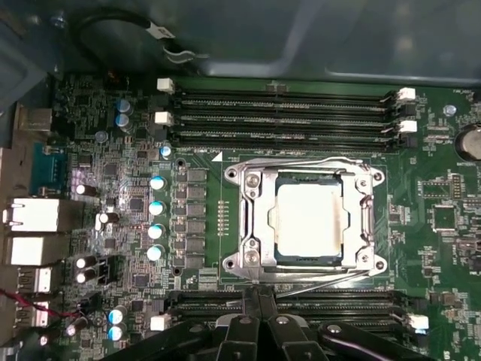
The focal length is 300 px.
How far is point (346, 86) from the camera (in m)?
0.197
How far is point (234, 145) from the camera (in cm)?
18.8
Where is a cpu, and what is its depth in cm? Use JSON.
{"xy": [312, 220], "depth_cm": 18.1}
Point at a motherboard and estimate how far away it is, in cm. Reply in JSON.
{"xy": [127, 143], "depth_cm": 18.7}
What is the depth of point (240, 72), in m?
0.193
